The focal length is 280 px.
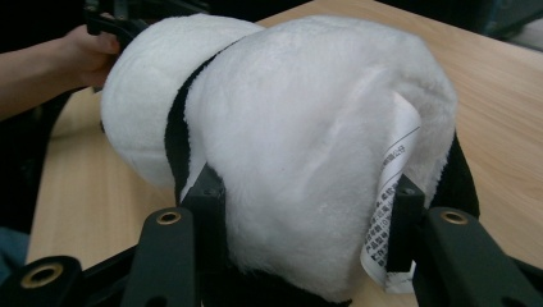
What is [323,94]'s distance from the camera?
0.289 feet

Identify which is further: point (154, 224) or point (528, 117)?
point (528, 117)

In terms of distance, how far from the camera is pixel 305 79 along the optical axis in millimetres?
90

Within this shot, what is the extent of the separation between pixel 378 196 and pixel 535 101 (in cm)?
32.6

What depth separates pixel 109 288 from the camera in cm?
6.2

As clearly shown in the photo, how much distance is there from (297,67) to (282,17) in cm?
52.0

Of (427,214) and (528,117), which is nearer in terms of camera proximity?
(427,214)

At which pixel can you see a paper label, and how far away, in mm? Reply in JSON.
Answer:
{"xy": [391, 192], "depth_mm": 72}

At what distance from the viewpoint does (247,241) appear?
8.0 centimetres

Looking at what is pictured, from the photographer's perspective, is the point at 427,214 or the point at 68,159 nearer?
the point at 427,214

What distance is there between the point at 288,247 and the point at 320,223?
11mm

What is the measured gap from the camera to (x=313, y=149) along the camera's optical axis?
0.240 ft

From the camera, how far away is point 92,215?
28.5 cm

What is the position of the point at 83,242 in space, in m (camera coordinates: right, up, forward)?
(-0.179, -0.085, 0.264)

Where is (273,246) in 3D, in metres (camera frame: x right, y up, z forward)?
(0.001, -0.026, 0.077)

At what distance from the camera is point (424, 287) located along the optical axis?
0.224 feet

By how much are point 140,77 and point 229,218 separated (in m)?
0.091

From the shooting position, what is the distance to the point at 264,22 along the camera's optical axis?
54.6cm
